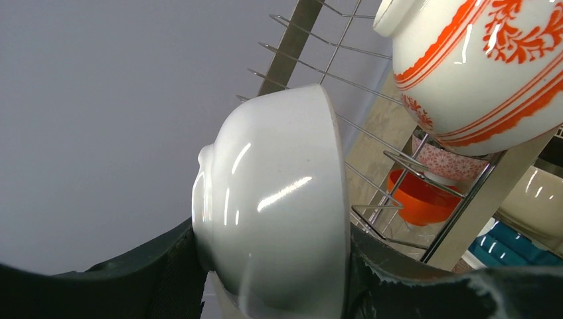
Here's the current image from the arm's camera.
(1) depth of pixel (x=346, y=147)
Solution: about 71.6 cm
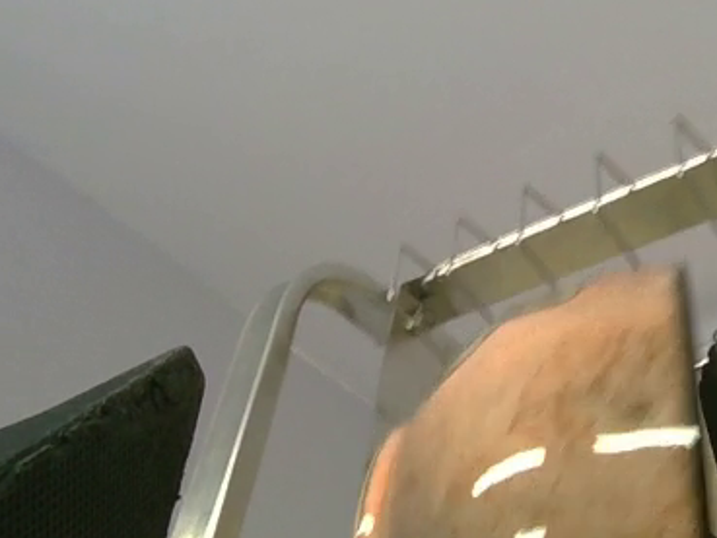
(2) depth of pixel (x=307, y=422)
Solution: about 76.4 cm
